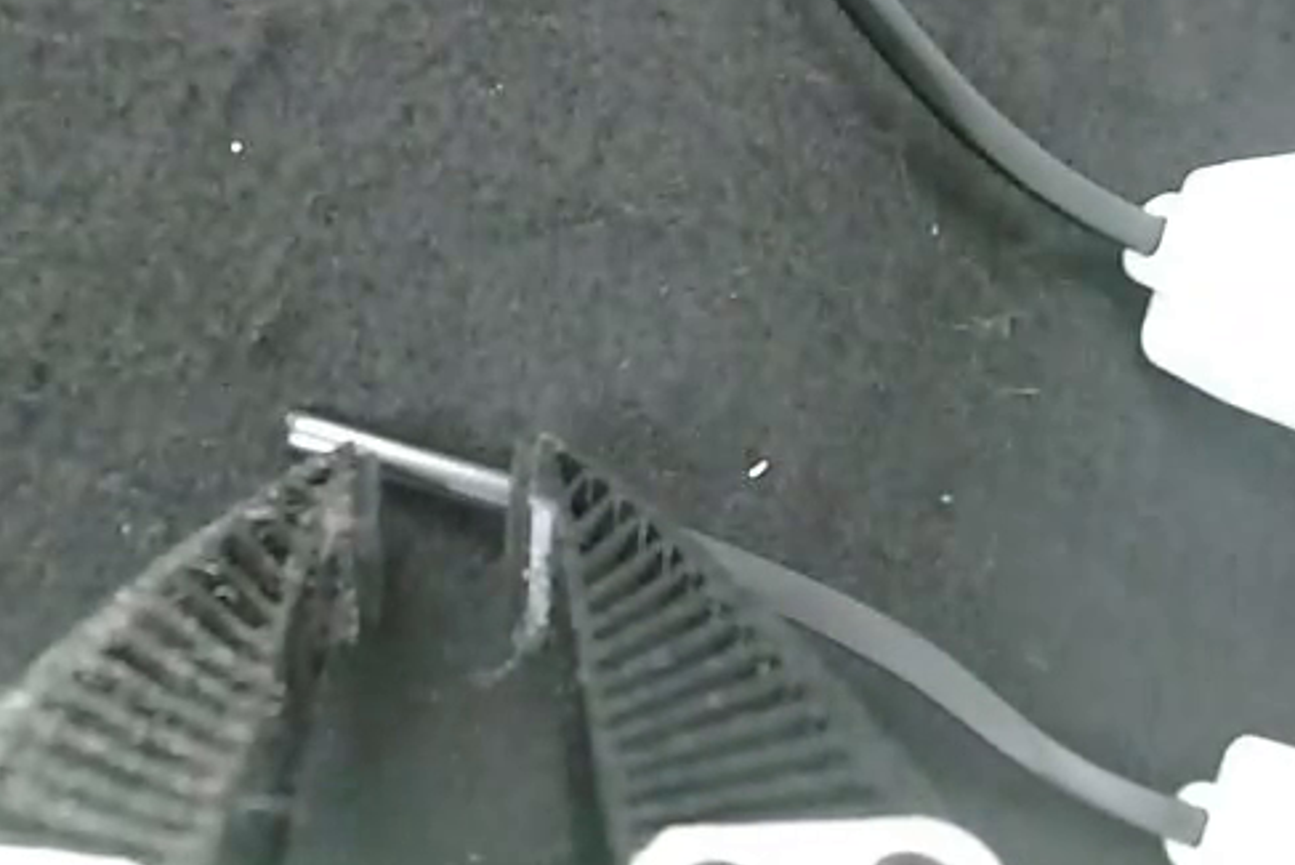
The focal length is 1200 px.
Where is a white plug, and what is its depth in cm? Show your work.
Location: (1240, 326)
Edge pixels: (1231, 163), (1231, 403)
Size in the image = 403 - 163 = 240 px
Real size ≈ 3.1 cm
Depth = focal length × real size / size in the image = 1200 × 3.1 / 240 = 15.5 cm
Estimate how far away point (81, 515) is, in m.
0.13
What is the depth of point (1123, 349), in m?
0.16
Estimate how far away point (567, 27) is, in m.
0.14
